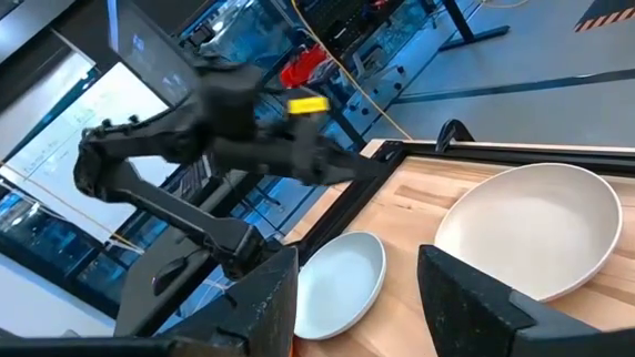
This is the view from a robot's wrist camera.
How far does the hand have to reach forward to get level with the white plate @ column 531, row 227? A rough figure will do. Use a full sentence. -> The gripper's remaining advance to be level with the white plate @ column 531, row 227 is 0.29 m.
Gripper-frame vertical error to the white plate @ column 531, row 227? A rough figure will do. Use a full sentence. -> The TCP, moving up or down in gripper coordinates to center on the white plate @ column 531, row 227, needs to go 0.13 m down.
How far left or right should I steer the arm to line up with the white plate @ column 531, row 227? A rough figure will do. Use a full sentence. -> The sideways correction needed to align the end effector with the white plate @ column 531, row 227 is 0.23 m to the right.
